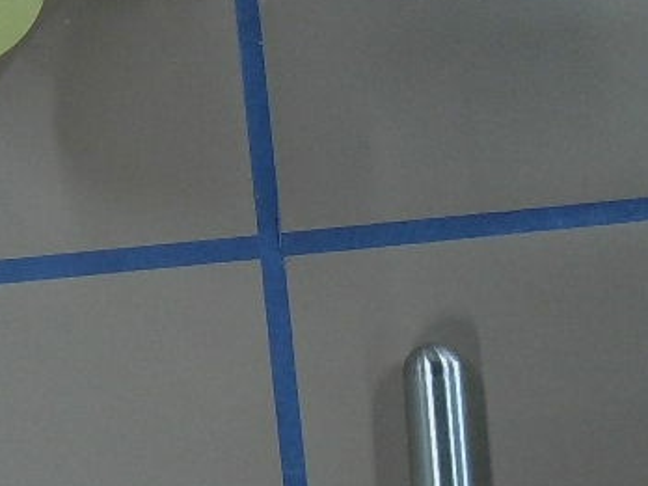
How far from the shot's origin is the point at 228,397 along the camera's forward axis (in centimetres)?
34.9

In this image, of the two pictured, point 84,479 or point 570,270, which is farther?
point 570,270

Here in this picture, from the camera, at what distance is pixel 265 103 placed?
36.4 cm

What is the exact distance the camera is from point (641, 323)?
37.2 cm

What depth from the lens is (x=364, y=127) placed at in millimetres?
367

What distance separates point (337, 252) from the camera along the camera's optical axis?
0.36m

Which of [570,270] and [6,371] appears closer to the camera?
[6,371]

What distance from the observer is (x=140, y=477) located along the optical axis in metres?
0.34

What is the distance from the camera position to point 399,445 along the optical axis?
355mm

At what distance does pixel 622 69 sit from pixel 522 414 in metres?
0.15

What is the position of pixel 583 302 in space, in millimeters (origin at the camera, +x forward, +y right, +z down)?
(370, 108, 25)

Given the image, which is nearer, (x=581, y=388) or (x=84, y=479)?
(x=84, y=479)

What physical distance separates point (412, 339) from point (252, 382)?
6.9 cm

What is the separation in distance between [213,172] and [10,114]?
8.6 cm

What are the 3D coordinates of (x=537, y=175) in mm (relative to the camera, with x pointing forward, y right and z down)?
(373, 88, -27)

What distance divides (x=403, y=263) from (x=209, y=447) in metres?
0.11

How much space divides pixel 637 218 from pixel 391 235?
0.10 meters

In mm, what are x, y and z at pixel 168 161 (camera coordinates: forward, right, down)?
(357, -64, -34)

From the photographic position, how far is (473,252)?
367 millimetres

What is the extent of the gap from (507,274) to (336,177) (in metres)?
0.08

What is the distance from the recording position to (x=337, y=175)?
1.194ft
